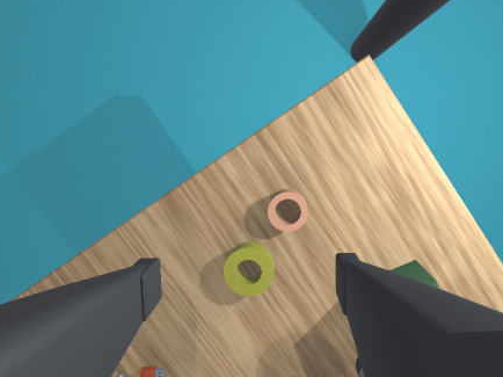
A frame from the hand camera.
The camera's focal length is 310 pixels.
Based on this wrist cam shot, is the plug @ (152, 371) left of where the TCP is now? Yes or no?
Yes.

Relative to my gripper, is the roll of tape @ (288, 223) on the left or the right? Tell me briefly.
Right, that's it.

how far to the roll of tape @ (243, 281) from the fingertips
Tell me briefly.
Estimated at 11.4 inches.

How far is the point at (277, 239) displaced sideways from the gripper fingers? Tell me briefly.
Should be 0.3 inches right.

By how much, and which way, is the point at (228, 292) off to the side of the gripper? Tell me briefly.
Maybe 2.2 inches left.

